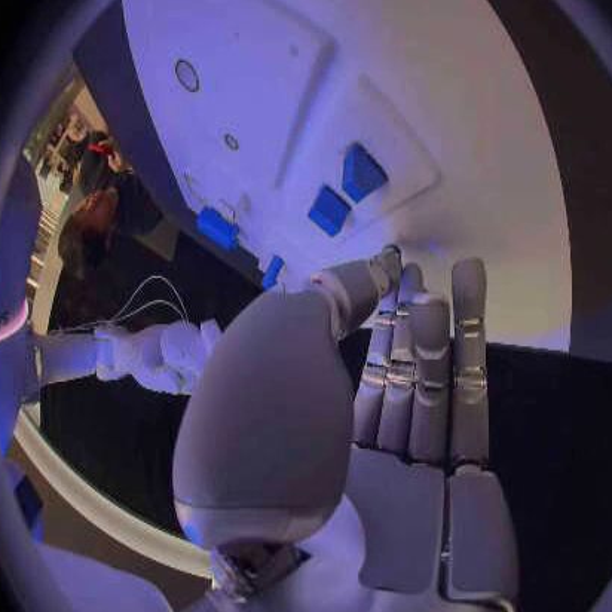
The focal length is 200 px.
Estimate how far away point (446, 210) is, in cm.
9.2
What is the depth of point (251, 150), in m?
0.113
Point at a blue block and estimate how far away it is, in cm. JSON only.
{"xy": [363, 174], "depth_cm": 8.2}
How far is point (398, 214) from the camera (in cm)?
11.3
